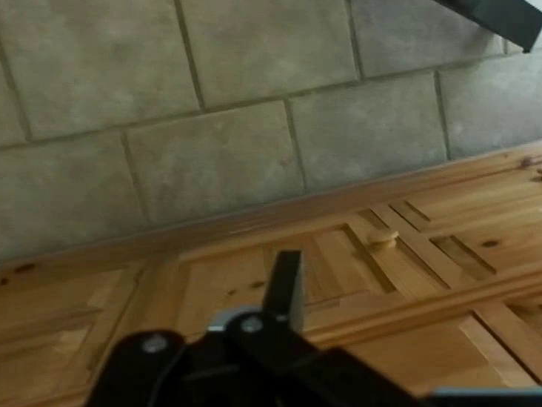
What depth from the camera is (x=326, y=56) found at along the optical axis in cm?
96.5

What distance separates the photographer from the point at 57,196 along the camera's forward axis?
1019mm

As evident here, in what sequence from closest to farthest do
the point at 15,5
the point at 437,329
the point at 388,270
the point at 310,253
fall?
the point at 437,329 → the point at 388,270 → the point at 310,253 → the point at 15,5

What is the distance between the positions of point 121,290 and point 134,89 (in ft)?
1.226

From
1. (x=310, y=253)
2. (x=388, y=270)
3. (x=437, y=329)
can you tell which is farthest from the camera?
(x=310, y=253)

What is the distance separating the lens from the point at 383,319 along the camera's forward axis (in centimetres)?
52.0

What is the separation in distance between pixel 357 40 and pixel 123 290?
571mm

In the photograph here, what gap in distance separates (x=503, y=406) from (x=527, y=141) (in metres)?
1.040

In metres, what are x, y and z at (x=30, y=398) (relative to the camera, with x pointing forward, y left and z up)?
(0.564, 0.228, -0.188)

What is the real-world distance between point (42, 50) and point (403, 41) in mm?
615

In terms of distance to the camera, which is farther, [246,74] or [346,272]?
[246,74]

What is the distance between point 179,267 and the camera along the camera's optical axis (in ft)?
2.661

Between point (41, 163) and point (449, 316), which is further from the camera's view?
point (41, 163)

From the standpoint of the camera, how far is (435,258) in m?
0.618

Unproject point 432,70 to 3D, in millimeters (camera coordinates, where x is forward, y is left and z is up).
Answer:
(972, -298, 247)

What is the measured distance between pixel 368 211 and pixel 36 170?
583 mm

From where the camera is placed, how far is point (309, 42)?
0.960 m

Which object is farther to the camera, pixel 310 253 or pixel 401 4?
pixel 401 4

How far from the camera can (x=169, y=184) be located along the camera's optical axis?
1.017 metres

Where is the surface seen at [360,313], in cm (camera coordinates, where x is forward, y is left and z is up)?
(53.4, -8.9, -11.0)

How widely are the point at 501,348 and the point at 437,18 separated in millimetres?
702

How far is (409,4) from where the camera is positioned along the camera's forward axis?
37.28 inches

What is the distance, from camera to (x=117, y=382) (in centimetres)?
10.1
